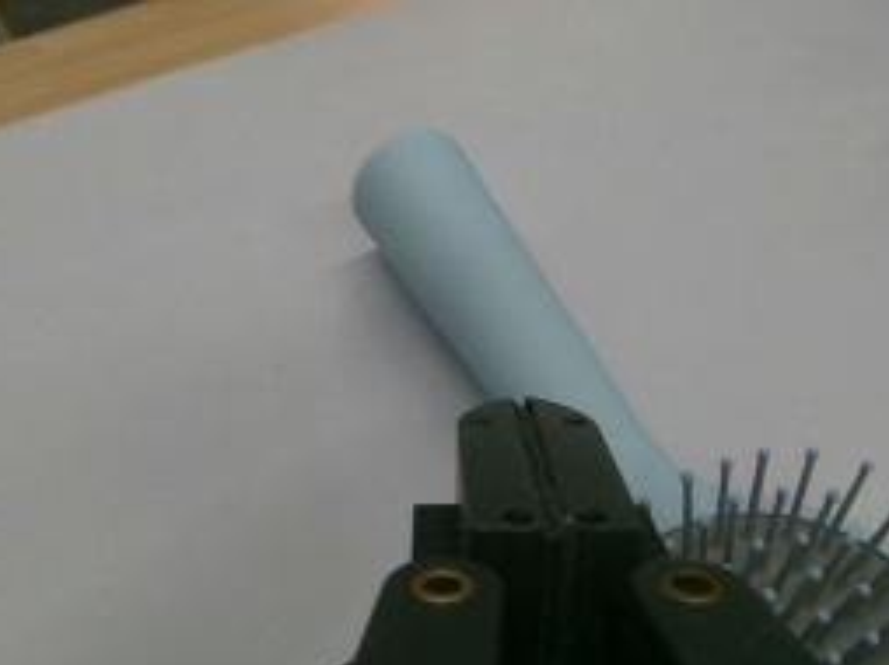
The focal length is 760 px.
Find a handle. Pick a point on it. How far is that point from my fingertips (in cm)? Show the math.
Where the fingertips would meet: pixel (506, 470), depth: about 11.4 cm
Handle: pixel (481, 288), depth: about 16.2 cm
Forward = object depth - fingertip depth = 16.2 - 11.4 = 4.8 cm
Right of the fingertips: about -0.1 cm
Down from the fingertips: about -3.6 cm
Straight-line distance = sqrt(forward^2 + right^2 + down^2) = sqrt(4.8^2 + (-0.1)^2 + (-3.6)^2) = 6.0 cm
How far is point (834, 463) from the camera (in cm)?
15.7
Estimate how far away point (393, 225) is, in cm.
17.5
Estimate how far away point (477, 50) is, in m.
0.25
